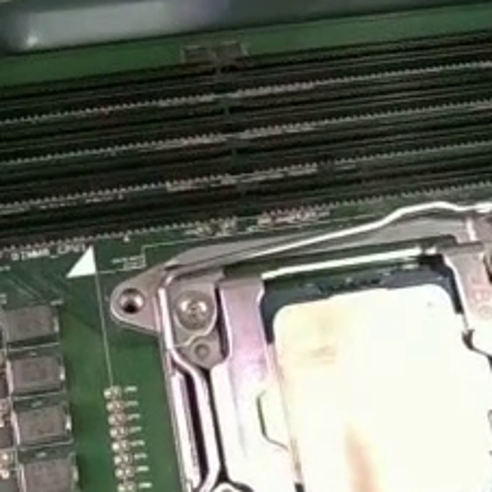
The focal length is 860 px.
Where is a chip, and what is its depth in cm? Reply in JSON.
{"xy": [29, 324], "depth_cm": 17.6}
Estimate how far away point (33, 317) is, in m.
0.18
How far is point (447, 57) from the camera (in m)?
0.20
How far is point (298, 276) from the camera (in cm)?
18.6
